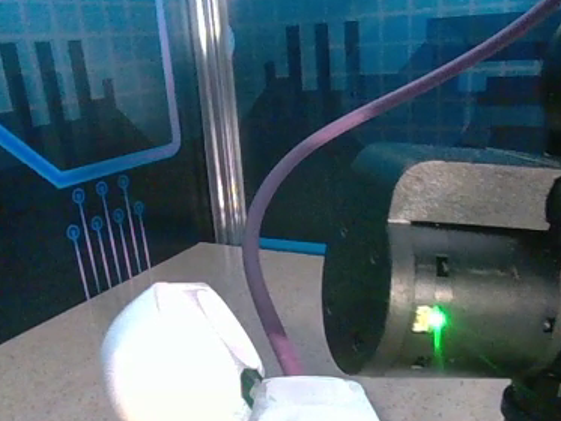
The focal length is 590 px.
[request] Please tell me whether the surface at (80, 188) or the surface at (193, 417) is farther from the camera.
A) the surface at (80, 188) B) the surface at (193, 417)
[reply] A
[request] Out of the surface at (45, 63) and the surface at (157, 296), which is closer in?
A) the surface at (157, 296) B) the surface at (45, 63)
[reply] A
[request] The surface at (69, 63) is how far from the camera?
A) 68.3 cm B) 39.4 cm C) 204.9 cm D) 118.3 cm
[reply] A
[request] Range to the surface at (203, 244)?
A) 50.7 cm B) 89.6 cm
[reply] B
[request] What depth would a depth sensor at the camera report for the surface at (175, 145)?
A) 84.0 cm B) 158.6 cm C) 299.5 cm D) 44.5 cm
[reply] A
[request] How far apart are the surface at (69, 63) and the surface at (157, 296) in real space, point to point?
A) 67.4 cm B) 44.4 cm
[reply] A
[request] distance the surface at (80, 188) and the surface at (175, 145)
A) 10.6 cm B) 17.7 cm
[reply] B
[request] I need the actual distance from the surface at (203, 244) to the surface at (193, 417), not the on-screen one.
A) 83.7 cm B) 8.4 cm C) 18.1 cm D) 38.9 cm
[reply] A
